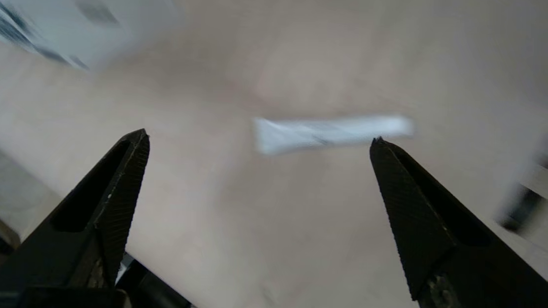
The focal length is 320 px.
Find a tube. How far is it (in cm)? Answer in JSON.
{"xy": [331, 131], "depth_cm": 16.0}
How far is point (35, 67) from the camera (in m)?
0.219
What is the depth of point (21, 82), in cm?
22.1
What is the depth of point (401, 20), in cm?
15.5
